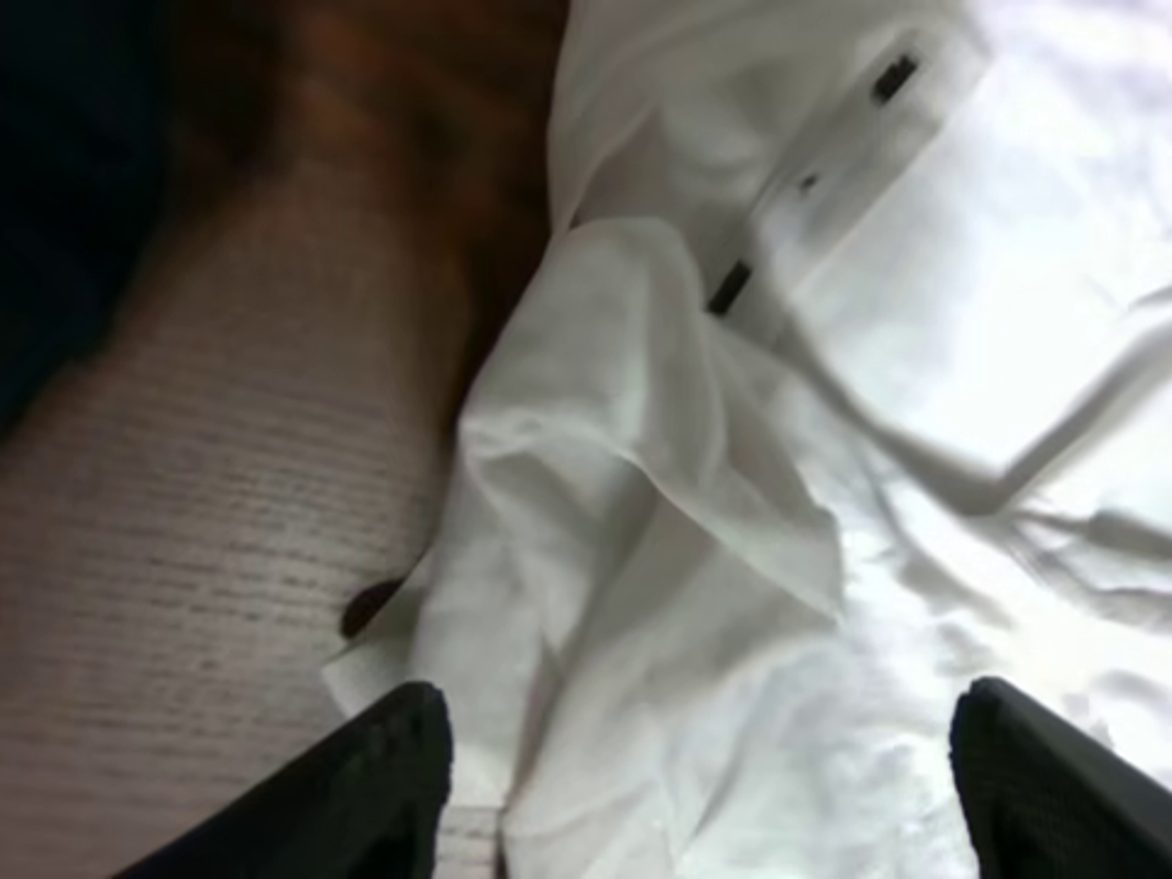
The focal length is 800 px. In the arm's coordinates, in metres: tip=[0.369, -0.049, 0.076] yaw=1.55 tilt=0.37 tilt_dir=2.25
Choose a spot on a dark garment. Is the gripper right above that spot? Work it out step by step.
Dark garment: pixel (40, 72)
Where the gripper would land: (591, 517)
Offset right in the image ≈ -0.067 m
Offset up in the image ≈ 0.073 m
Image right, in the arm's axes = (cos(yaw), sin(yaw)) = (cos(1.55), sin(1.55)) = (0.021, 1.000)
Image up, in the arm's axes = (-sin(yaw), cos(yaw)) = (-1.000, 0.021)
Move = offset right × image right + offset up × image up = -0.067 × (0.021, 1.000) + 0.073 × (-1.000, 0.021) = (-0.074, -0.065) m
Target = tip + move = (0.369, -0.049) + (-0.074, -0.065) = (0.295, -0.114) m
Length of the move = √((-0.074)² + (-0.065)²) = 0.098 m
Lined up (within 0.02 m)? 0.098 ≥ 0.02, so no
